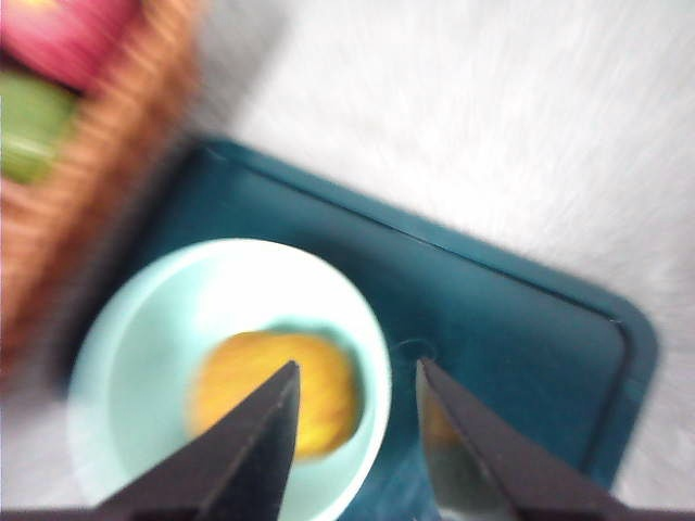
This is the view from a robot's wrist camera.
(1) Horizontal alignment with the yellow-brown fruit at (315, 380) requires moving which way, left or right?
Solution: Left, judging by the image.
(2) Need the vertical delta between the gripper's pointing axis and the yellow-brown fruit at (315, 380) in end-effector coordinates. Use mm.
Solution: About 45 mm down.
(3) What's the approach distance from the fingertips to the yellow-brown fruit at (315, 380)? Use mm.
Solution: Looks like 62 mm.
